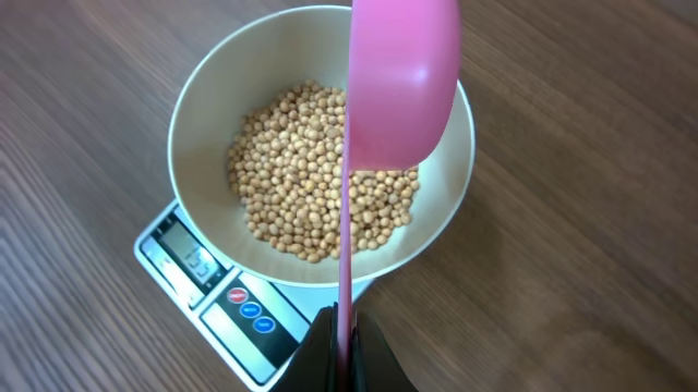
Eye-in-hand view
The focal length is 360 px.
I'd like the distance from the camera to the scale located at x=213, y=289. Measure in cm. 25.4 cm.
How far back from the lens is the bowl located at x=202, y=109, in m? 0.216 m.
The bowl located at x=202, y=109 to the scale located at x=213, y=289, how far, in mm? 127 mm.
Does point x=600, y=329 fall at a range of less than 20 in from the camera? Yep.
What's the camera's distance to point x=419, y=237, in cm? 19.0 cm.
